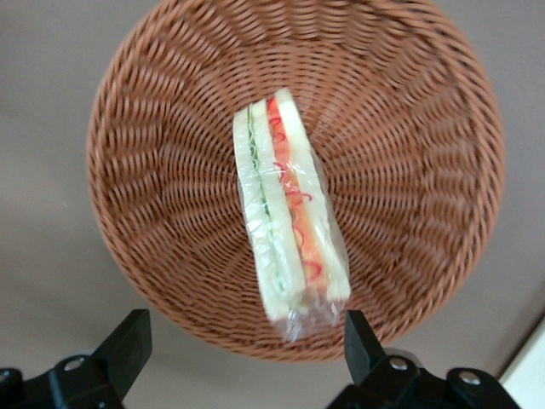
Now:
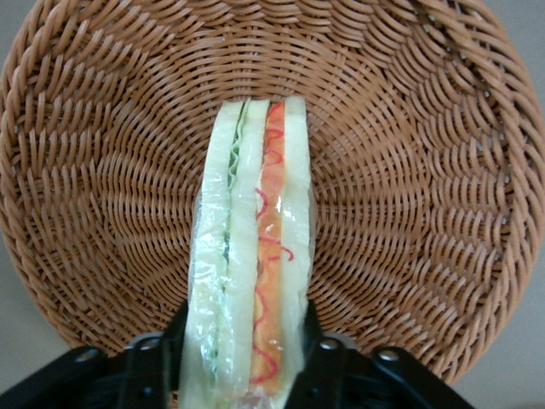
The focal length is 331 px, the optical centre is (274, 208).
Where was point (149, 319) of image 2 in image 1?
[239, 298]
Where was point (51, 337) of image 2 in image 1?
[170, 345]
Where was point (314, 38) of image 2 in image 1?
[282, 43]
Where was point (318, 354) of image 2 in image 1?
on the gripper
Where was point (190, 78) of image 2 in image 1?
[205, 107]
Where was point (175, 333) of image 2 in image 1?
on the gripper
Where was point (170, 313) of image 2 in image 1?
[253, 288]
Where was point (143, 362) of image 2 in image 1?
on the gripper
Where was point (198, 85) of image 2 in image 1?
[213, 110]
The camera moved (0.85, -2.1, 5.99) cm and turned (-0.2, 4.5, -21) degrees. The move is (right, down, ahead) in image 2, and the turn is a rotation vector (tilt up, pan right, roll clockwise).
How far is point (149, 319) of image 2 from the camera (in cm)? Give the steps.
Same point in image 1: (239, 298)
Lens distortion: small
Corrected for the turn = (239, 298) rotated by (0.2, -4.5, 21) degrees = (183, 275)
Disparity in y = 275 - 319 = -44 px
Pixels from centre = 275 - 208 = 67 px
Depth = (focal length × move down - pixels from centre × move ahead) / disparity = (331 × (-2.1) - 67 × 5.99) / (-44) = (-695.1 - 401.33) / (-44) = -1096.43 / (-44) = 24.9 cm
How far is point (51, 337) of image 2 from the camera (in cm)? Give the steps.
Same point in image 1: (170, 345)
Lens distortion: small
Corrected for the turn = (170, 345) rotated by (0.2, -4.5, 21) degrees = (97, 296)
Disparity in x = 97 - 51 = 46 px
Pixels from centre = 97 - 274 = -177 px
Depth = (focal length × move right - pixels from centre × move ahead) / disparity = (331 × 0.85 - (-177) × 5.99) / 46 = (281.35 - (-1060.23)) / 46 = 1341.58 / 46 = 29.2 cm
